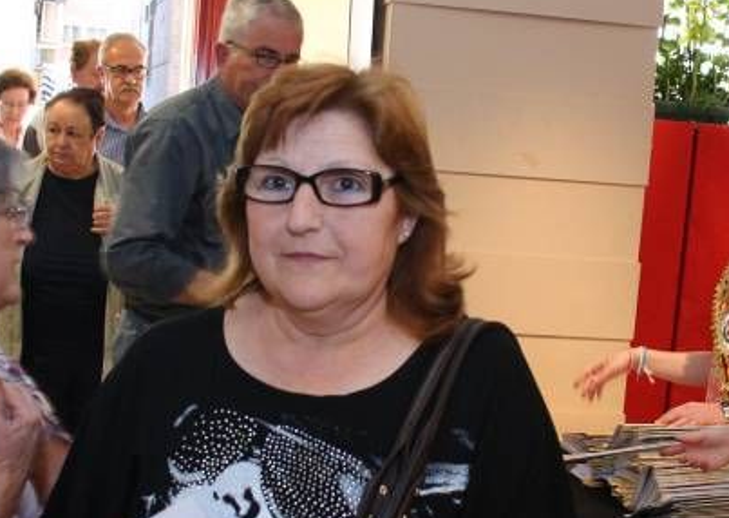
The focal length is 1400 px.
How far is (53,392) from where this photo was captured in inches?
157

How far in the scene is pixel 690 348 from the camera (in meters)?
4.46

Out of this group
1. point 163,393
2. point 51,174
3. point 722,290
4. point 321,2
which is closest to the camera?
point 163,393

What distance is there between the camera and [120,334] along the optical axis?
3.42 metres

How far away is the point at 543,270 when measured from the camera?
153 inches

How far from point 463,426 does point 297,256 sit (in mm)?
248

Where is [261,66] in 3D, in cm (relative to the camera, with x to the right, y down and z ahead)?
(-23, -44, 324)

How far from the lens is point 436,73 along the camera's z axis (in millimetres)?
3788

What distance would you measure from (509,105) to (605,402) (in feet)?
2.99

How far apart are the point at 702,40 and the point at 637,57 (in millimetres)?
614

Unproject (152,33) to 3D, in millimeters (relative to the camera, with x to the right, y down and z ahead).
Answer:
(-1259, -1338, 8557)

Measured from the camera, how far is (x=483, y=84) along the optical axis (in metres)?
3.82

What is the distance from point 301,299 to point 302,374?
8cm

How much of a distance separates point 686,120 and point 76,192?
6.15 feet

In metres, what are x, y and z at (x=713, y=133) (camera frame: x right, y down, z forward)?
(1.09, -0.39, 4.35)

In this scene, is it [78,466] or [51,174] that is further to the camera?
[51,174]

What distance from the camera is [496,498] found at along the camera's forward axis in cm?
137

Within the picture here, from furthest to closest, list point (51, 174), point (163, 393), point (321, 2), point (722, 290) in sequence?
point (321, 2) → point (51, 174) → point (722, 290) → point (163, 393)

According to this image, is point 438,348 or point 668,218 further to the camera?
point 668,218

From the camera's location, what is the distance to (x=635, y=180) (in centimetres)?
395

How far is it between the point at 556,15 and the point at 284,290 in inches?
100

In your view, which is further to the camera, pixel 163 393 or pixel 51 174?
pixel 51 174

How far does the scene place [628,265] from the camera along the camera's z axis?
395cm
